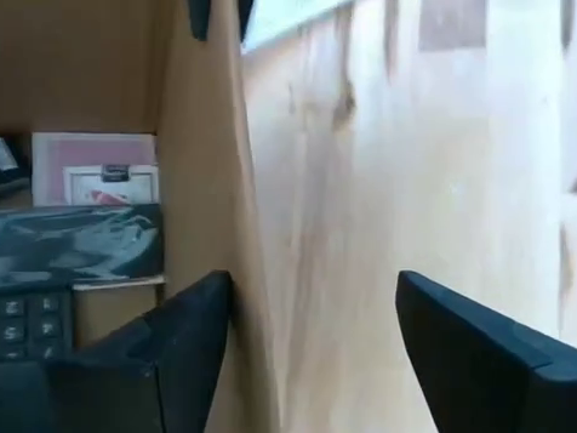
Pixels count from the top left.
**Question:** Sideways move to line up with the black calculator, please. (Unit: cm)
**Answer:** left: 16.8

